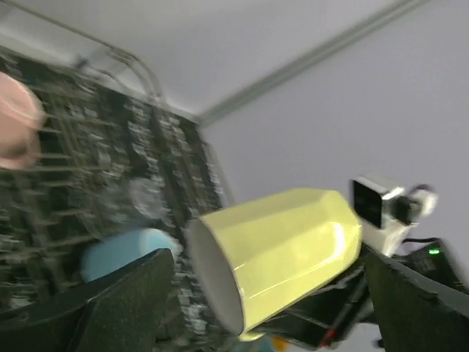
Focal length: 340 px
To place the blue cup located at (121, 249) at the pink mug, the robot would have to move it horizontally to the left in the image.
Sliding the pink mug over to the blue cup would move it in the image in this vertical direction: down.
